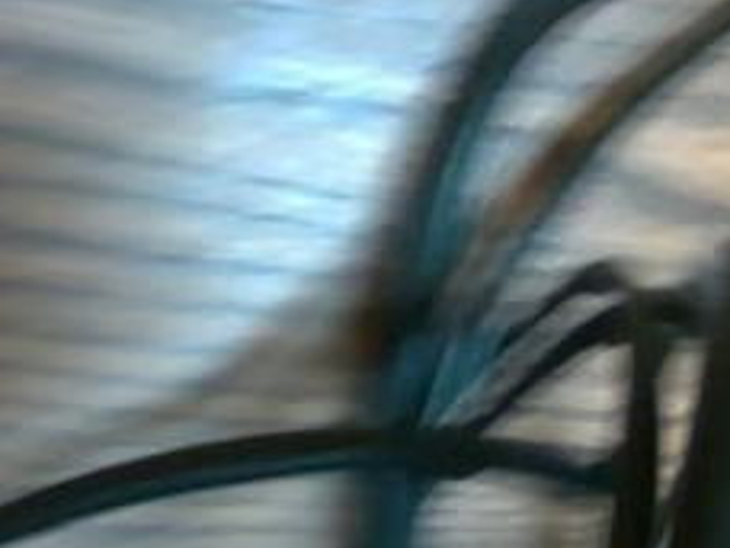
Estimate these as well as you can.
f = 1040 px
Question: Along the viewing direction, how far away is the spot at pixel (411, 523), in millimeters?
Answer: About 154 mm.

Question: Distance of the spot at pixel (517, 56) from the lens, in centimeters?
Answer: About 15.6 cm.

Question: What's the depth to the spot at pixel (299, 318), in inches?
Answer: About 5.9 in.

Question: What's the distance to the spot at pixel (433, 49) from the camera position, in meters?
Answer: About 0.153 m.

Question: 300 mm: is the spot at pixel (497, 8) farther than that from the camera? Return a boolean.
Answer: False

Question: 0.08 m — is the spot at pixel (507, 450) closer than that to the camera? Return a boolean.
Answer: False

